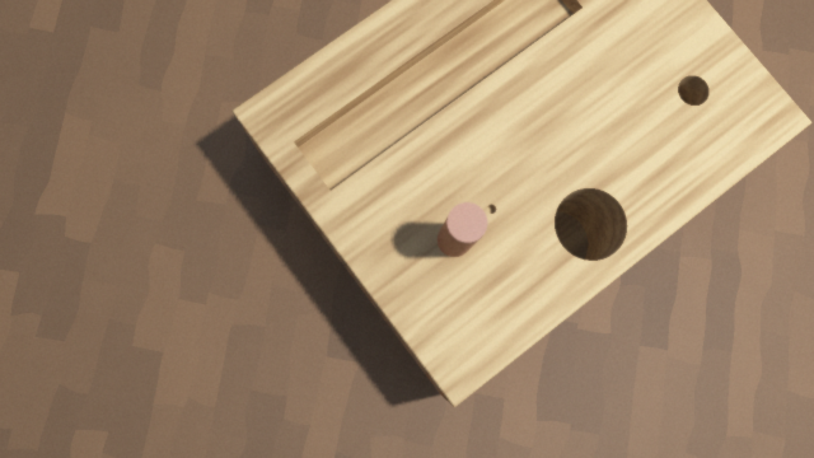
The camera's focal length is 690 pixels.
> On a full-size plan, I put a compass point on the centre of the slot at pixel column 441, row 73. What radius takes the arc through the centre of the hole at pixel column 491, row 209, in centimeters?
About 6.6 centimeters.
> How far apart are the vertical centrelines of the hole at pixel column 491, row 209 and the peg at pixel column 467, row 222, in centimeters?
About 2.1 centimeters.
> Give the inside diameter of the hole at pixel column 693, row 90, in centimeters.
About 1.4 centimeters.
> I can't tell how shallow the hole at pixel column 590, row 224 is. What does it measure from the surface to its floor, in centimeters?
About 5.8 centimeters.
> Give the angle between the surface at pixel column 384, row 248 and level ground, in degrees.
About 0 deg.
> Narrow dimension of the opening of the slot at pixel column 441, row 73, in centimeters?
About 2.7 centimeters.
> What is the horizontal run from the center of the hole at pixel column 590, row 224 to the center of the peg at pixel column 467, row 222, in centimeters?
About 6.0 centimeters.
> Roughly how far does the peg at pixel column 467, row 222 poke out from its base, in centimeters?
About 4.6 centimeters.
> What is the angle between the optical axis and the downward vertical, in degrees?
About 9 deg.
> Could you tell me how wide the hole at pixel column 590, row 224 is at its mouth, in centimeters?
About 3.2 centimeters.
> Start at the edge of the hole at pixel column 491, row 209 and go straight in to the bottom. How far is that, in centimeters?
About 0.5 centimeters.
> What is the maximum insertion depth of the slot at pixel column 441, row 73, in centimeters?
About 1.1 centimeters.
